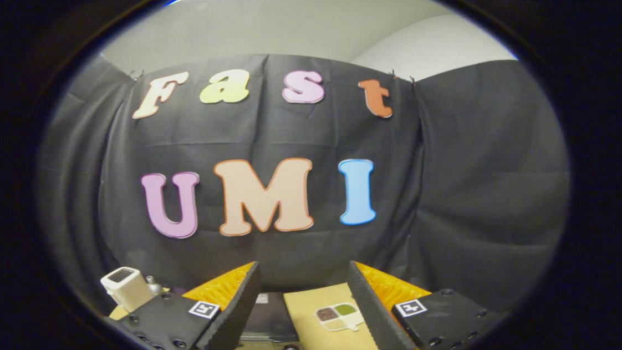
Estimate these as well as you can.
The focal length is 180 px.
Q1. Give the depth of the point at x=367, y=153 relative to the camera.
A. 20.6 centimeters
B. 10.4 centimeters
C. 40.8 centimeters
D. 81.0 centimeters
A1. D.

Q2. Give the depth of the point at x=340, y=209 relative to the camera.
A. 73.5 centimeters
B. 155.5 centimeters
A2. A.

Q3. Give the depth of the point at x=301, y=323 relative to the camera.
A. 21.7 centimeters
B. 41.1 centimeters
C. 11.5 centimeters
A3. B.

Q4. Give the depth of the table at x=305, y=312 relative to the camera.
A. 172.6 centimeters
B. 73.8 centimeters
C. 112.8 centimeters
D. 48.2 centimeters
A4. D.

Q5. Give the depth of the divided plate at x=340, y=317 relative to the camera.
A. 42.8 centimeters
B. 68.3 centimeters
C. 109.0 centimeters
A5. A.

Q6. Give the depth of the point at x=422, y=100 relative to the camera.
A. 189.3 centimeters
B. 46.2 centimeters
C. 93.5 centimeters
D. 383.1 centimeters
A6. C.

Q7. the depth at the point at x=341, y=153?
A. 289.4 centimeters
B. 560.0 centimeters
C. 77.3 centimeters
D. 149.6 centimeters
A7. C.

